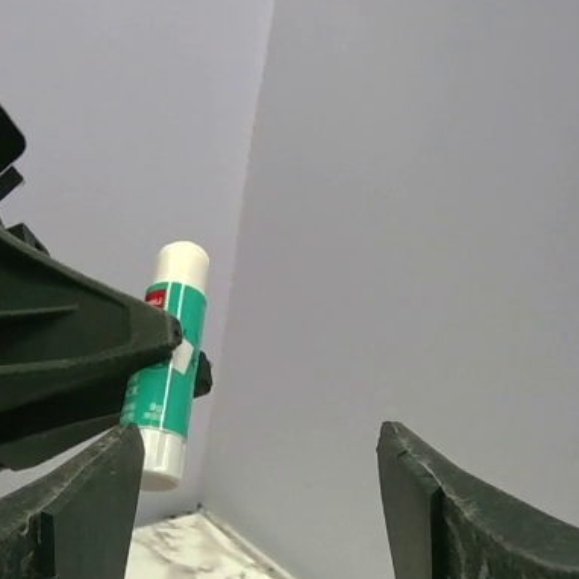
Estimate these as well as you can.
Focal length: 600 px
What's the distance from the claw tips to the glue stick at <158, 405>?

~3.2 centimeters

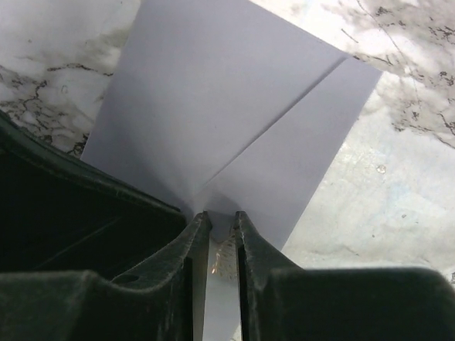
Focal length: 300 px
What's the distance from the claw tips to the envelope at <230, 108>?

~5.3 centimeters

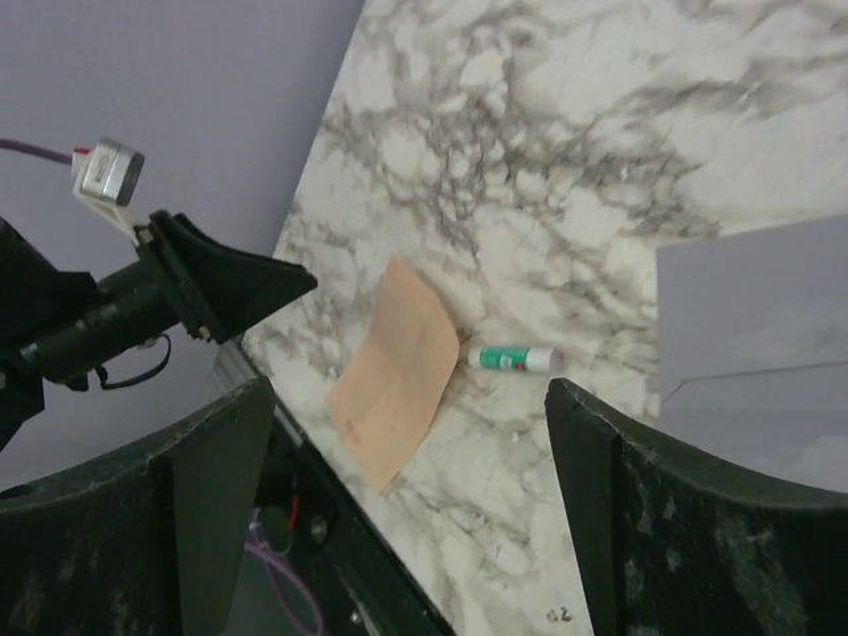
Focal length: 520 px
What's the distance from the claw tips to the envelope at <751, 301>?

~26.9 centimeters

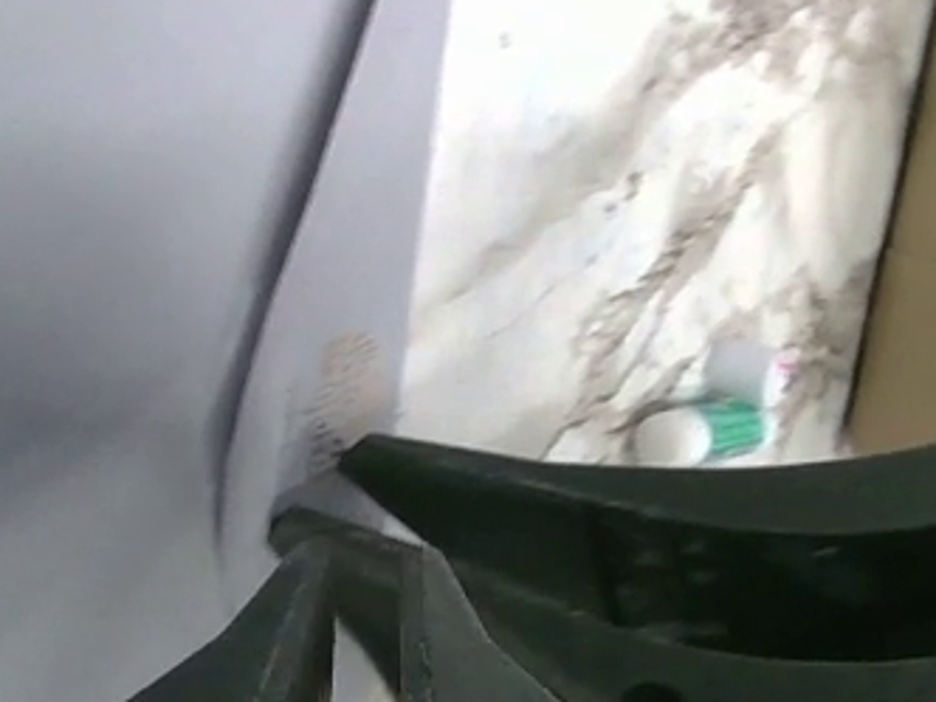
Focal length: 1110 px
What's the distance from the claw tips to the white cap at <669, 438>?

~20.2 centimeters

